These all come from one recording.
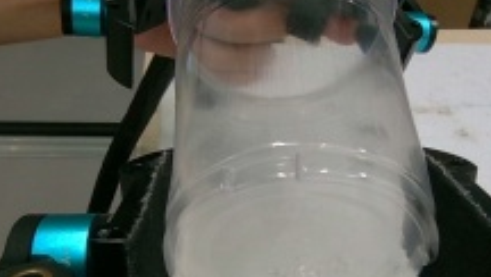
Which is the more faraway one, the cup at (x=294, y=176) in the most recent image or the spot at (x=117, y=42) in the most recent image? The spot at (x=117, y=42) in the most recent image
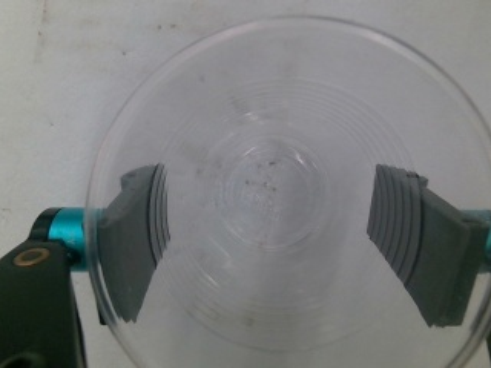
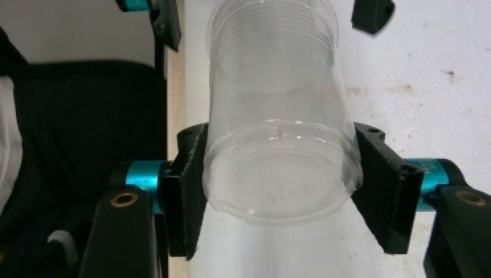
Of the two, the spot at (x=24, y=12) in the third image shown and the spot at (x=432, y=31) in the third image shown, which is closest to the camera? The spot at (x=432, y=31) in the third image shown
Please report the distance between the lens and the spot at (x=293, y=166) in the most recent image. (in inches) Roughly 3.3 inches
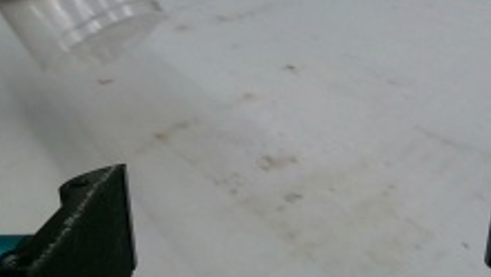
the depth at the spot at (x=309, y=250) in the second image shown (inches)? Roughly 5.7 inches
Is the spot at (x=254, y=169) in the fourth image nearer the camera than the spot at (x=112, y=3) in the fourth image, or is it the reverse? The spot at (x=112, y=3) in the fourth image
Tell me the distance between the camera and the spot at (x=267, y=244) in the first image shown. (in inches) Roughly 3.4 inches
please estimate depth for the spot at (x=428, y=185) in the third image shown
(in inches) Roughly 3.0 inches
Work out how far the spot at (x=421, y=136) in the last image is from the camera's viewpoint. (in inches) Roughly 10.9 inches
